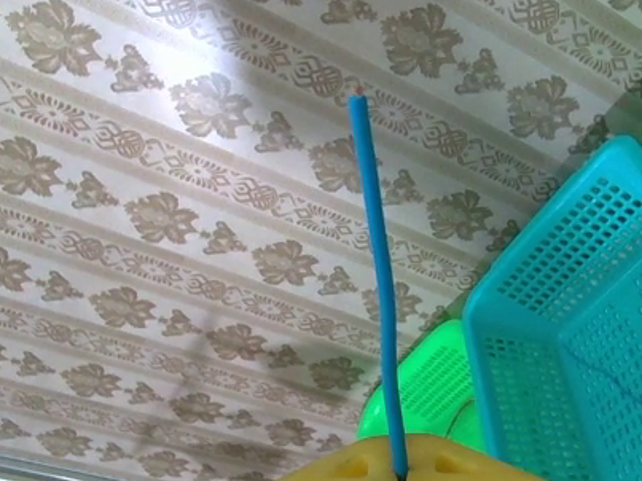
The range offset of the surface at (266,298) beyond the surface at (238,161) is 4 in.
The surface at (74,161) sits 24 in from the camera.
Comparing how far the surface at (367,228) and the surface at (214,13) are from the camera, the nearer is the surface at (214,13).
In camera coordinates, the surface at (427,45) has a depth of 21 in.
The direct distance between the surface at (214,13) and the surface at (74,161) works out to 8 in.
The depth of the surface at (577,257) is 24 in.
